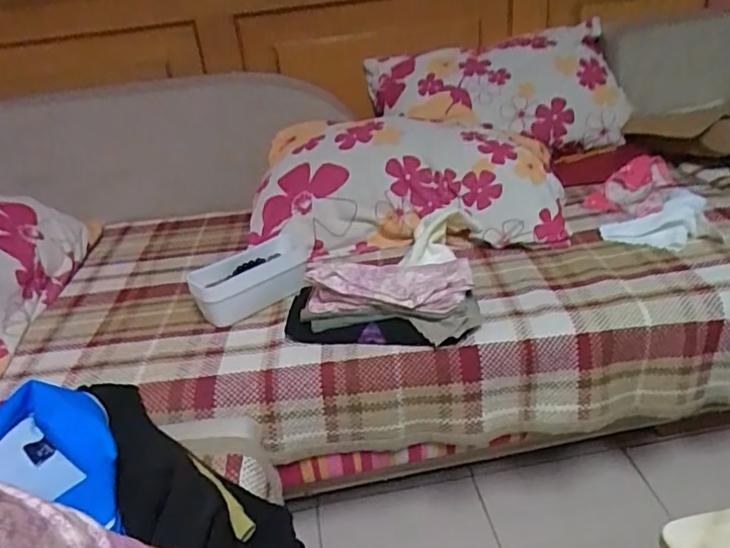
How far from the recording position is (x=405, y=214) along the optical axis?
116.2 cm

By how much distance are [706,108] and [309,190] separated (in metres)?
1.11

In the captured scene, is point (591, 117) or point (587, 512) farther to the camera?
point (591, 117)

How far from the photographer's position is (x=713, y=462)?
43.14 inches

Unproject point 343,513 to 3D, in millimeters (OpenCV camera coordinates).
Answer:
(-41, 452, 1058)

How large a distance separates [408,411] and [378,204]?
1.538ft

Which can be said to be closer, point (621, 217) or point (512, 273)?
point (512, 273)

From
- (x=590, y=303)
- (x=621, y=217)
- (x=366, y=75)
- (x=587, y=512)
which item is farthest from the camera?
(x=366, y=75)

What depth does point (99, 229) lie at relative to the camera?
1406 mm

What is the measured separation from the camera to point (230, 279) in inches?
38.84

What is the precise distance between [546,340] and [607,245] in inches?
13.02

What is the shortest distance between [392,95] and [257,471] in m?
1.16

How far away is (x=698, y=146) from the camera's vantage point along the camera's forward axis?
4.206 feet

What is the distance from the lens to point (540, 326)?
0.87m

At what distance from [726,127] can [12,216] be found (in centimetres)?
155.5

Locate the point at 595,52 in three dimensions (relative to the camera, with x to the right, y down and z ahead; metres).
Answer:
(0.613, -0.592, 1.492)

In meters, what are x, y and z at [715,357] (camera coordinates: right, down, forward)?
(0.558, 0.133, 0.892)

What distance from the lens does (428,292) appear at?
2.848 ft

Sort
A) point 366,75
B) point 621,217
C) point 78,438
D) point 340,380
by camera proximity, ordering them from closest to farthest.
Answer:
1. point 78,438
2. point 340,380
3. point 621,217
4. point 366,75

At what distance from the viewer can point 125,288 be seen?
3.780ft

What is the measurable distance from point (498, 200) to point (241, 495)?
786 mm

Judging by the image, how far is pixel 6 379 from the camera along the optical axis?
898 millimetres
